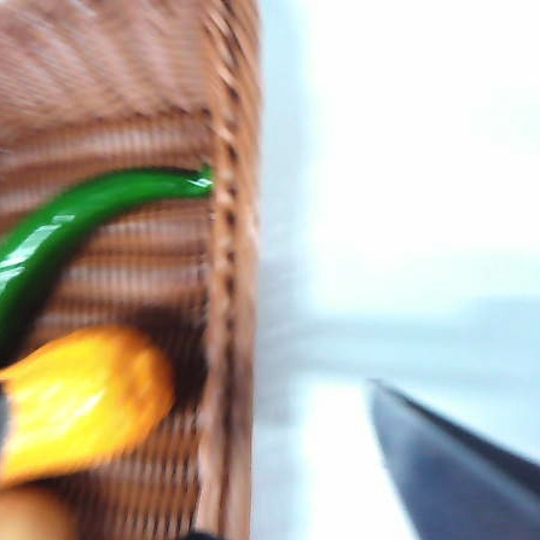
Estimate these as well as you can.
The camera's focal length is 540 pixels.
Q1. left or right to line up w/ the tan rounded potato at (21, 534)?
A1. Left

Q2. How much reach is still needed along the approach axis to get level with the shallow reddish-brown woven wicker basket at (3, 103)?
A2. 169 mm

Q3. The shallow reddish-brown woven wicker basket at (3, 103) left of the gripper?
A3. Yes

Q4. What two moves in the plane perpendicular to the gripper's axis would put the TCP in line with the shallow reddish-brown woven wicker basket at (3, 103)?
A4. 90 mm to the left, 60 mm up

